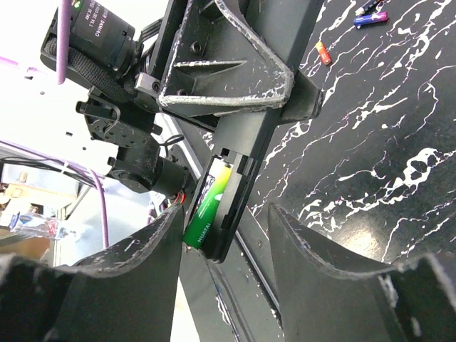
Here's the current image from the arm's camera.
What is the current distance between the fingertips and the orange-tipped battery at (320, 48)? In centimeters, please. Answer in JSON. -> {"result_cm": 36.5}
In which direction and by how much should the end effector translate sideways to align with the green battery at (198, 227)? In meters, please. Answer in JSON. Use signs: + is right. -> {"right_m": -0.014}
